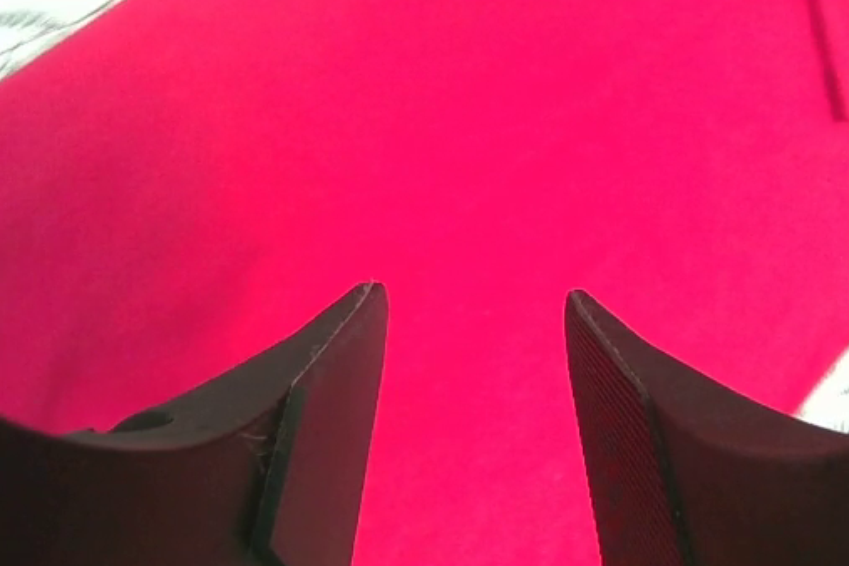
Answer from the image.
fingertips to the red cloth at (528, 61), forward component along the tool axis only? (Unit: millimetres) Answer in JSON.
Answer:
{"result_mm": 119}
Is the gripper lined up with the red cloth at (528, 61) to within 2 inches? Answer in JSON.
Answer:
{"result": true}
